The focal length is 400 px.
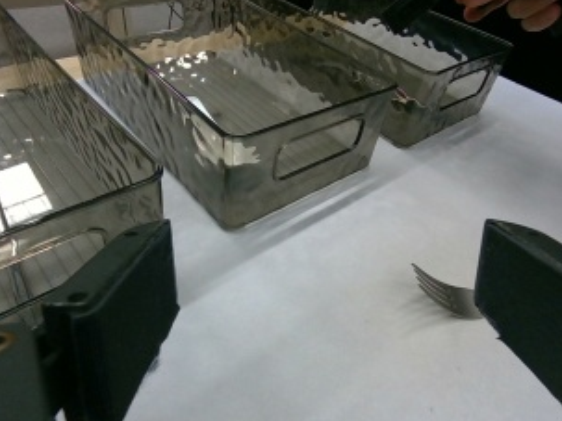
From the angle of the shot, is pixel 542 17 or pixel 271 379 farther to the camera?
pixel 542 17

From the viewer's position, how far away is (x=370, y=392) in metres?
0.204

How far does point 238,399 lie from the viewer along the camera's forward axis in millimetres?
195

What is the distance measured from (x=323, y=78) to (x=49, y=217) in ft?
0.849

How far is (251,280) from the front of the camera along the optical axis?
0.247 metres

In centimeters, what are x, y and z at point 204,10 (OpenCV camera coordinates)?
(-8.2, -21.7, 43.9)

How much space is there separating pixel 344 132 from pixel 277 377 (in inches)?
7.31

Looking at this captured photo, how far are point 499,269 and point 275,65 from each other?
1.155 feet

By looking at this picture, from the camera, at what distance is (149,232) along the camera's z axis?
0.090 metres

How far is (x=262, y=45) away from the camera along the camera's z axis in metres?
0.404

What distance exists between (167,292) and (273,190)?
186mm

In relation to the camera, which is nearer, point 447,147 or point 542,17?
point 542,17

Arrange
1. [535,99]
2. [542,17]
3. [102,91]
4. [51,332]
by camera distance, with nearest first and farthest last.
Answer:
[51,332] → [542,17] → [102,91] → [535,99]

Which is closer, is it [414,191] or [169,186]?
[169,186]

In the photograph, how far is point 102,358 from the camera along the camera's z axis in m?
0.065

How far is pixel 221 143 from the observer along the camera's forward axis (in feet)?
0.752

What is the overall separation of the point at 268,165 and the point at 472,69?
239mm

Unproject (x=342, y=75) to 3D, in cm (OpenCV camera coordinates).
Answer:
(5.2, -11.3, 33.6)

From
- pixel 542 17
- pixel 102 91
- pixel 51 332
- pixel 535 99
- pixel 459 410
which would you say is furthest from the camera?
pixel 535 99

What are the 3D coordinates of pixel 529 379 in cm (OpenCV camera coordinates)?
(13.9, 9.4, 21.7)

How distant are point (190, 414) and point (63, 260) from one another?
0.119m

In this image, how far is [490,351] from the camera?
22.8 cm

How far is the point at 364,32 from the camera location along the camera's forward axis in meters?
0.533
